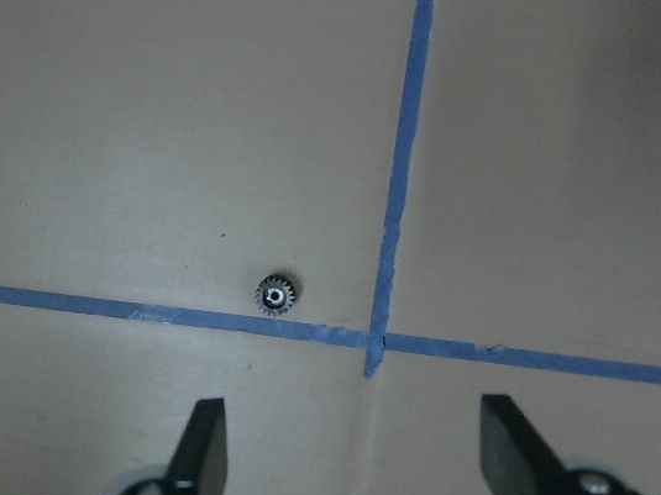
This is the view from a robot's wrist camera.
Edge to edge, how wide is the gear? Answer: Just about 2.2 cm.
The gear — depth? Answer: Somewhere near 32.4 cm.
